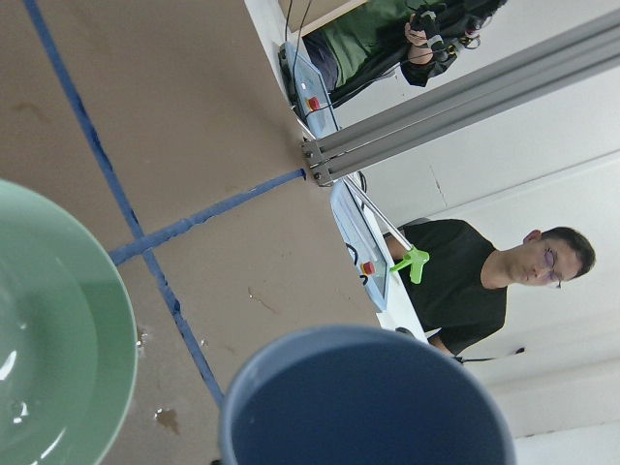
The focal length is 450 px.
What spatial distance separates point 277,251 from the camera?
1.543 ft

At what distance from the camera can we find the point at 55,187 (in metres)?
0.249

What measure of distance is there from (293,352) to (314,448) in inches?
1.47

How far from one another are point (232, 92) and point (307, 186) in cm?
16.9

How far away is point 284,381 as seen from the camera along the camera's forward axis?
177 millimetres

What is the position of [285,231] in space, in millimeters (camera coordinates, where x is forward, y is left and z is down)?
(505, 29, 0)

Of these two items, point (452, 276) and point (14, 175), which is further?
point (452, 276)

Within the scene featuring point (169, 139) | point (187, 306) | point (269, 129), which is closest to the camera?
point (187, 306)

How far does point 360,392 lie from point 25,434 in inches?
5.47

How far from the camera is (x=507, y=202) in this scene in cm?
244.2

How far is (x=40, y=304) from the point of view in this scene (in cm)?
20.4

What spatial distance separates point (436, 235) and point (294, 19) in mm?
842

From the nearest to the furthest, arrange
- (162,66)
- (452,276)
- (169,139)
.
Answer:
1. (169,139)
2. (162,66)
3. (452,276)

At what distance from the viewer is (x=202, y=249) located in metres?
0.353

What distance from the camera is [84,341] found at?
20.7cm

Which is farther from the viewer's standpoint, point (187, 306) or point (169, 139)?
point (169, 139)

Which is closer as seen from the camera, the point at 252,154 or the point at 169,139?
the point at 169,139

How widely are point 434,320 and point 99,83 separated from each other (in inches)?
58.01

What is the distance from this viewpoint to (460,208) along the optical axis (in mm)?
2514

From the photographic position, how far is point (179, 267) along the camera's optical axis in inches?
12.62

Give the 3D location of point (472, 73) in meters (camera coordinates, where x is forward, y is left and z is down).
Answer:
(0.550, -0.198, -0.194)

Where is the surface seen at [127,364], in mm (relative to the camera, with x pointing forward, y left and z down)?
(199, 82, 59)

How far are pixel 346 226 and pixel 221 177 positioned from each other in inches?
22.75
